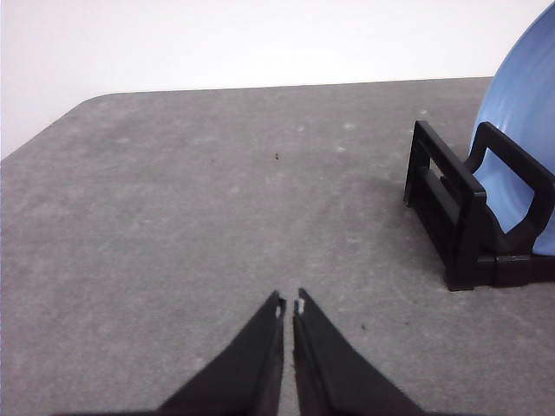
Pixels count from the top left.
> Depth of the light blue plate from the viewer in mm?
346 mm.
